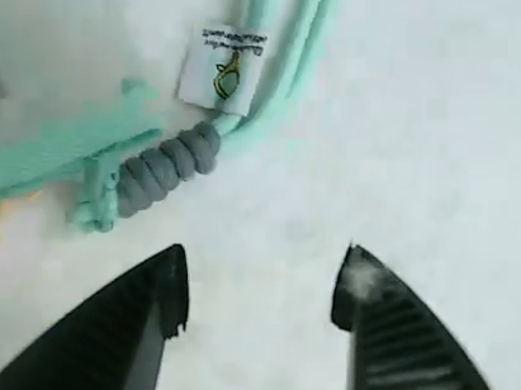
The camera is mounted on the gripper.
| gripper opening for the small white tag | 1.1 inches. |
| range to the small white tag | 8.3 inches. |
